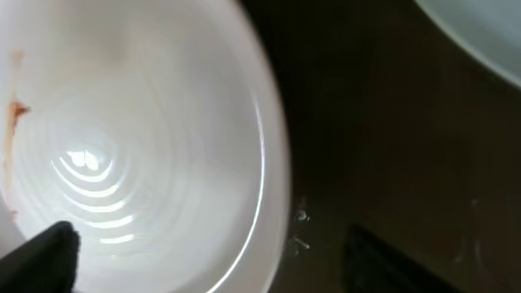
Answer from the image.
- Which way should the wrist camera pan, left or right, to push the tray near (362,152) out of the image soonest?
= left
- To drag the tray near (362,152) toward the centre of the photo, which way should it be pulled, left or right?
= left
